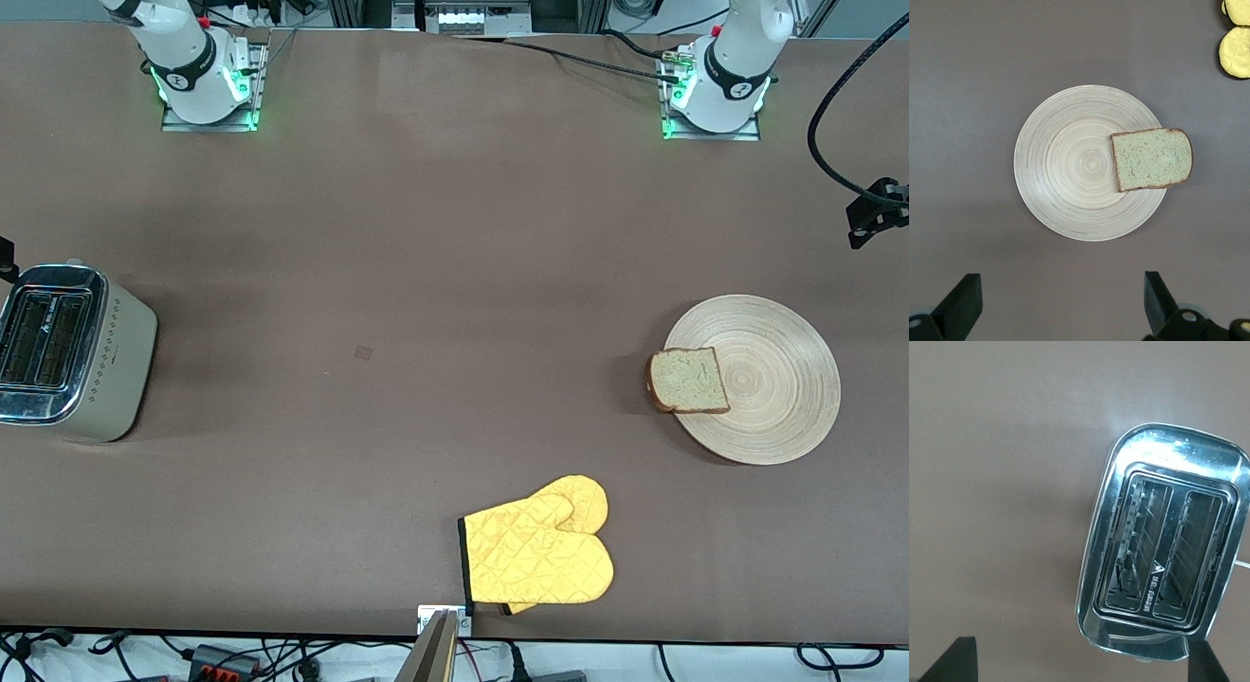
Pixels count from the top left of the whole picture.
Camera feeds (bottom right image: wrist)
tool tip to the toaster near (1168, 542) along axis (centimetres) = 20.9
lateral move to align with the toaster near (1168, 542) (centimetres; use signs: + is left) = -7.3
